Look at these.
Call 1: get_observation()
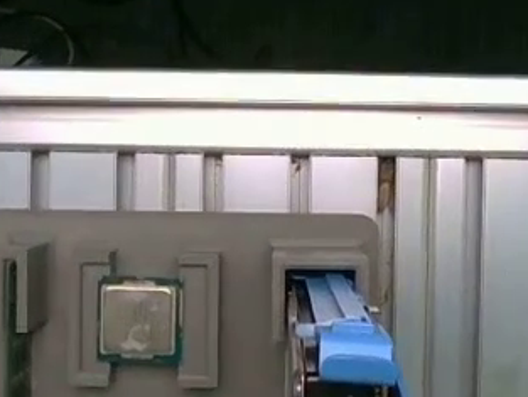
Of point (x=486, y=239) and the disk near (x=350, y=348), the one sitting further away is point (x=486, y=239).
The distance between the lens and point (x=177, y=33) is 44.6 inches.
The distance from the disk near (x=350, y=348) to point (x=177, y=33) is 41.3 inches.
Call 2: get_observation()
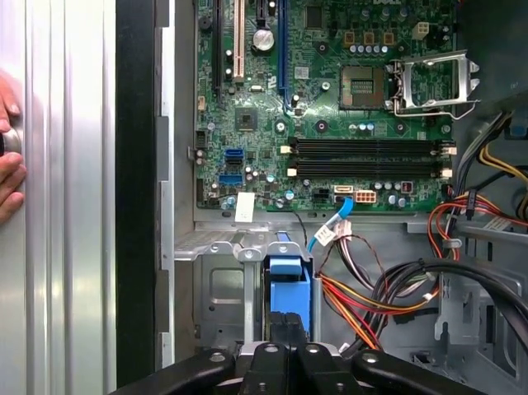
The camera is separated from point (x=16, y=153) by 12.5 inches.
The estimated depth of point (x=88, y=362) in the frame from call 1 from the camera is 11.7 inches.
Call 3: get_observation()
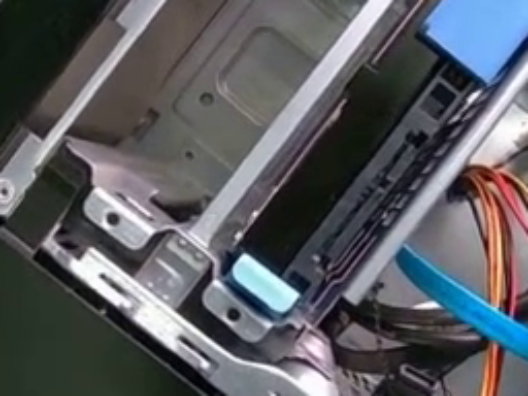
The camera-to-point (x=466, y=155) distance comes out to 7.9 inches.
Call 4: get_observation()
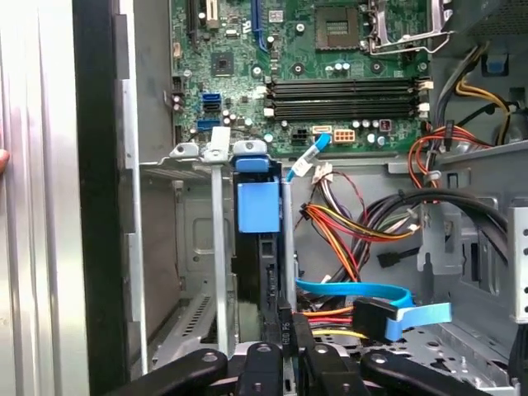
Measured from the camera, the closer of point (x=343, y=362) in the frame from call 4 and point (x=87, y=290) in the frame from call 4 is point (x=343, y=362) in the frame from call 4.
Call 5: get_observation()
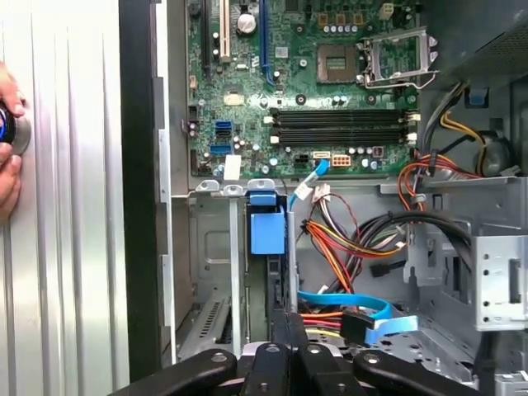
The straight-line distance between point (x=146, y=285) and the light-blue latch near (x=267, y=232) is 3.1 inches.
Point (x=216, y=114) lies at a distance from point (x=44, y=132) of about 7.9 inches.
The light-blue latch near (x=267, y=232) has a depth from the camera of 8.2 inches.
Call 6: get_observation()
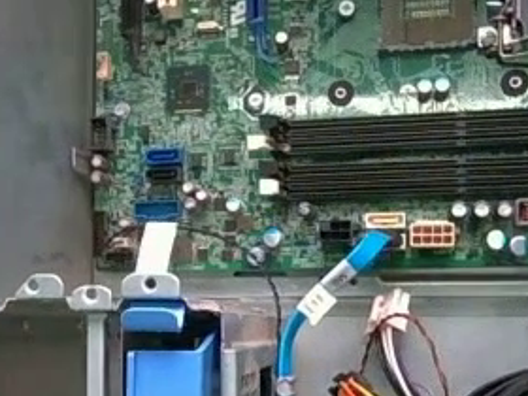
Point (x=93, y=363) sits 8.3 inches from the camera.
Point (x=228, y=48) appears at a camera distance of 14.4 inches.
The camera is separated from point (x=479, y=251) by 13.0 inches.
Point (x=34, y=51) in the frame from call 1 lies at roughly 45.3 inches from the camera.
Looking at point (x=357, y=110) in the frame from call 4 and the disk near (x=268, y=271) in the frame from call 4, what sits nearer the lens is the disk near (x=268, y=271) in the frame from call 4.
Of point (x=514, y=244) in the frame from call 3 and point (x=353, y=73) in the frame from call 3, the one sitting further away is point (x=514, y=244) in the frame from call 3.
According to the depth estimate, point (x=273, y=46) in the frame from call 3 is 13.6 inches from the camera.
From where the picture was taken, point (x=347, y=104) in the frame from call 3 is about 7.6 inches away.
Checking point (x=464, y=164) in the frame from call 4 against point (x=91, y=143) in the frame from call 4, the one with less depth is point (x=91, y=143) in the frame from call 4.
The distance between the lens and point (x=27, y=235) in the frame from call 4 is 13.0 inches.
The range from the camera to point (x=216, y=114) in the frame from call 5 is 13.6 inches.
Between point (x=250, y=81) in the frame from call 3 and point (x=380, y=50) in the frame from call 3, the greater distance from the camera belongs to point (x=250, y=81) in the frame from call 3.
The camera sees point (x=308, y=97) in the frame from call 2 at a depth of 12.2 inches.
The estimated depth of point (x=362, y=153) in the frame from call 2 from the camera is 12.0 inches.
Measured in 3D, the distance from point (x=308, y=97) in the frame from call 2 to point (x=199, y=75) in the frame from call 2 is 4.2 inches.
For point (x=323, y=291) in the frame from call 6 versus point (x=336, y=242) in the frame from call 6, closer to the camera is point (x=323, y=291) in the frame from call 6.
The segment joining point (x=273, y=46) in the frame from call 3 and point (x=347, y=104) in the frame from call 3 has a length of 6.2 inches.
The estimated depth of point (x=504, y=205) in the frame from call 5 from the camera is 8.8 inches.
